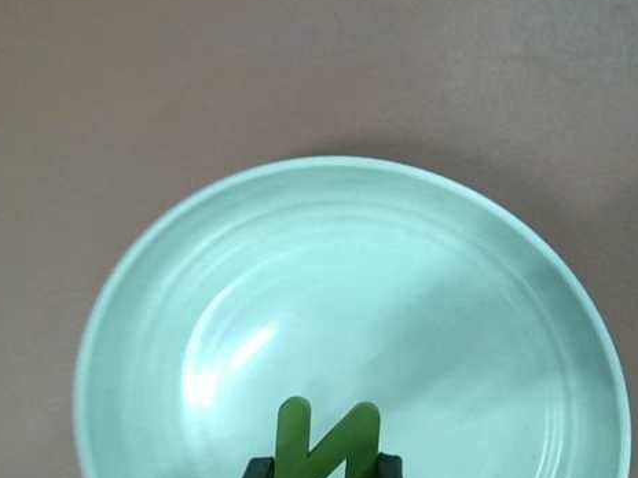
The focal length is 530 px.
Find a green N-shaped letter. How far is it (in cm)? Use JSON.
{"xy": [326, 456], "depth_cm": 14.8}
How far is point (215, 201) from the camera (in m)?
0.174
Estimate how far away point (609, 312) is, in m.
0.184
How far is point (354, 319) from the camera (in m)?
0.192
